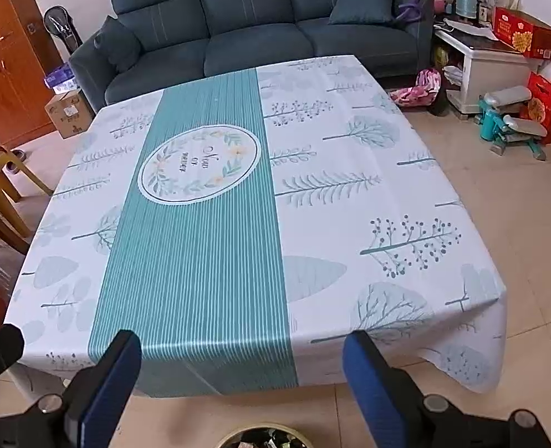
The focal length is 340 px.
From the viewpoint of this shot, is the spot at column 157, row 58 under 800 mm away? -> no
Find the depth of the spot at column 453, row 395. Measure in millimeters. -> 775
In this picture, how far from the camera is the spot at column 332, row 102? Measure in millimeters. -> 584
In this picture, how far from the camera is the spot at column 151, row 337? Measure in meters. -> 0.324
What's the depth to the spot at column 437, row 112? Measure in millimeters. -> 1648
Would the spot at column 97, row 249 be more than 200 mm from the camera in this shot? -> yes
